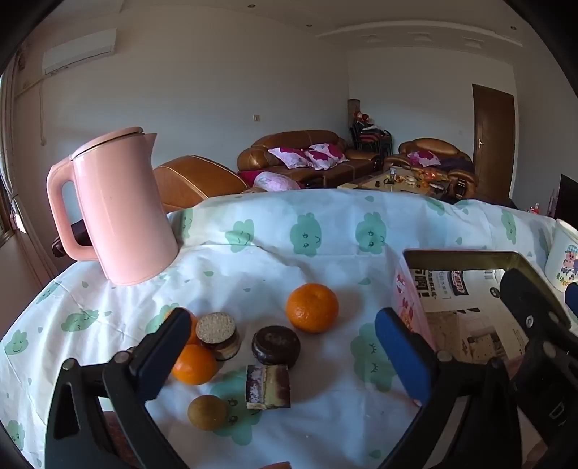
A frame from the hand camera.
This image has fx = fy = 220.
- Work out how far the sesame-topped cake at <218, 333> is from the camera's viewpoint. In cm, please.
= 16
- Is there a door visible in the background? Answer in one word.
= Yes
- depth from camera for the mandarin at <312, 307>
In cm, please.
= 18
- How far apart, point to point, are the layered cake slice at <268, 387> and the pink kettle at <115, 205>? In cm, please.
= 27
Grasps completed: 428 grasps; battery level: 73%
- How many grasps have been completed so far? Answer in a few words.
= 428 grasps
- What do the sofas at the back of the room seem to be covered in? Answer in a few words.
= brown leather or faux leather
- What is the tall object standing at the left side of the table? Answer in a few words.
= a pink pitcher
